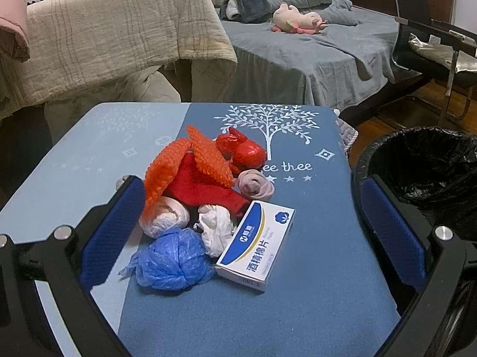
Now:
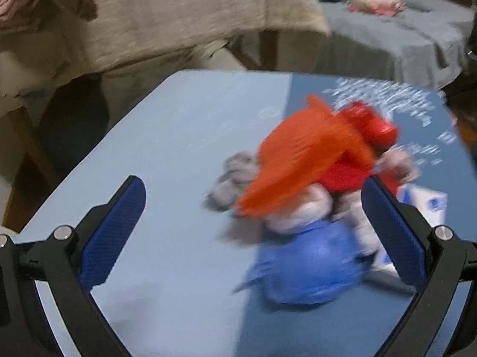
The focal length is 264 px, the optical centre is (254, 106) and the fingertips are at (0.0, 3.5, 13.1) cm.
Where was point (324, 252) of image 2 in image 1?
[173, 251]
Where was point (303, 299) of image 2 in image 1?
[156, 284]
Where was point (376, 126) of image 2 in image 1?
[245, 149]
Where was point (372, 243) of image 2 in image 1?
[214, 246]
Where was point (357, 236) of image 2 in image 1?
[203, 240]
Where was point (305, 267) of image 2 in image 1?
[157, 261]
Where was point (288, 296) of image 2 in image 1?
[146, 281]
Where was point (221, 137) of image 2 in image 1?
[122, 163]
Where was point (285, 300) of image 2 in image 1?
[146, 284]
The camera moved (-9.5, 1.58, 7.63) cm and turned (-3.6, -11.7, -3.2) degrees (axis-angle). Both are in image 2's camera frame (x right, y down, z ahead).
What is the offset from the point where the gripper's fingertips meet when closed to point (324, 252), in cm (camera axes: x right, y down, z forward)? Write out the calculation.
In image 1: (173, 251)
Lens distortion: too large to triangulate
Depth: about 17.6 cm
Right of the camera: about 5.4 cm
Down from the camera: about 11.3 cm
Offset = (right, down, depth) - fingertips = (5.4, 11.3, 17.6) - (0.0, 3.5, 13.1) = (5.4, 7.8, 4.5) cm
If I closed now, would that point be between the fingertips? no
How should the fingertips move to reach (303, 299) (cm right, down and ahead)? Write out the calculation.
In image 1: (156, 284)
Lens distortion: too large to triangulate
Depth: about 15.1 cm
Right of the camera: about 3.6 cm
Down from the camera: about 14.0 cm
Offset = (right, down, depth) - fingertips = (3.6, 14.0, 15.1) - (0.0, 3.5, 13.1) = (3.6, 10.5, 2.0) cm
If I closed now, would that point be between the fingertips? no
